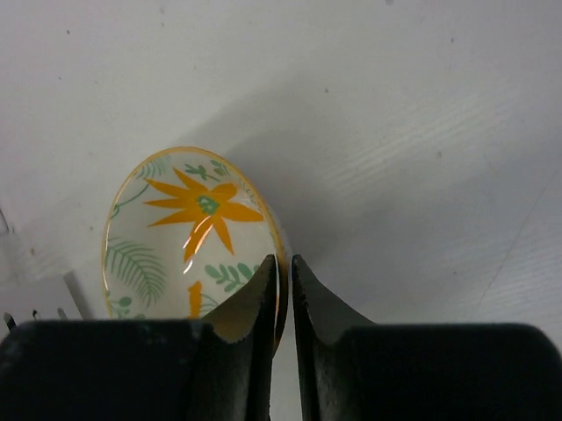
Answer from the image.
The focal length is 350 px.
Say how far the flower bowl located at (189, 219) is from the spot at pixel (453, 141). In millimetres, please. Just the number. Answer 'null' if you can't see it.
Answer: 152
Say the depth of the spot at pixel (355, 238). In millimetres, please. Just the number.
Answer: 200
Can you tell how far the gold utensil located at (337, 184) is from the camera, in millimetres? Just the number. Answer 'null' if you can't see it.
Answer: null
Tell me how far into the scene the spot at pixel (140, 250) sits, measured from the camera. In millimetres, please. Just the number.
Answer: 195
